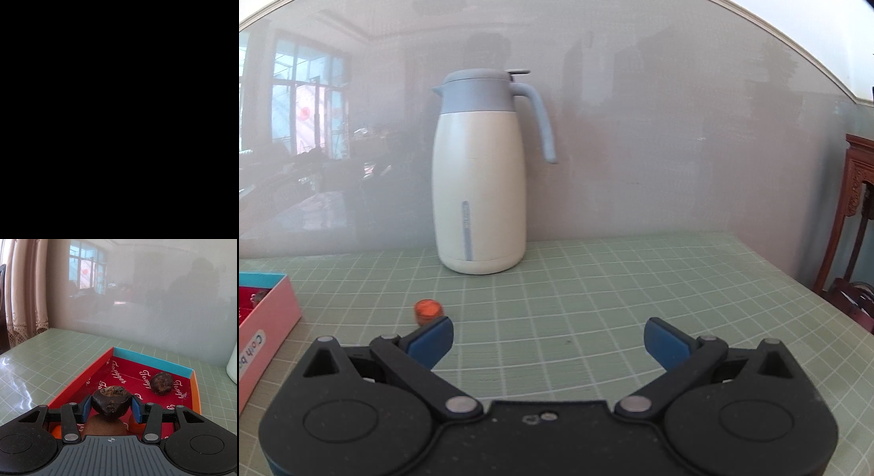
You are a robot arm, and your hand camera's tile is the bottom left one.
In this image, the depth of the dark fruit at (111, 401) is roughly 0.12 meters.
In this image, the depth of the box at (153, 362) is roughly 0.25 meters.
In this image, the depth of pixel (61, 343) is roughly 0.39 meters.
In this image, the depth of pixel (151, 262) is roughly 0.34 meters.
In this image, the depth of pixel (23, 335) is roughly 0.47 meters.
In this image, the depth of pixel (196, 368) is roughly 0.34 meters.
